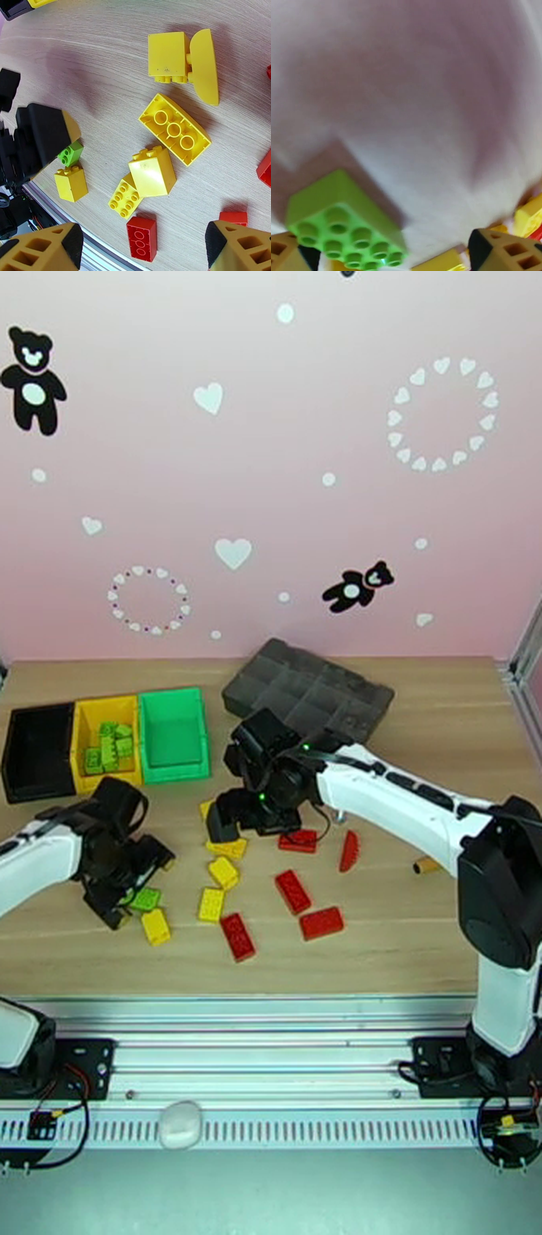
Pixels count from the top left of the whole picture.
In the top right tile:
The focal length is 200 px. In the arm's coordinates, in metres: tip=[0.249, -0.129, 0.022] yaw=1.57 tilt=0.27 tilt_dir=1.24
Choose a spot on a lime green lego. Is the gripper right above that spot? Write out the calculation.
Lime green lego: pixel (345, 217)
Where the gripper would land: (397, 241)
Offset right in the picture ≈ -0.021 m
Offset up in the picture ≈ 0.031 m
Picture right, in the arm's axes = (cos(yaw), sin(yaw)) = (cos(1.57), sin(1.57)) = (0.001, 1.000)
Picture up, in the arm's axes = (-sin(yaw), cos(yaw)) = (-1.000, 0.001)
Move = offset right × picture right + offset up × picture up = -0.021 × (0.001, 1.000) + 0.031 × (-1.000, 0.001) = (-0.031, -0.021) m
Goal = tip + move = (0.249, -0.129) + (-0.031, -0.021) = (0.218, -0.150) m
Length of the move = √((-0.031)² + (-0.021)²) = 0.037 m
Lined up (within 0.02 m)? 0.037 ≥ 0.02, so no
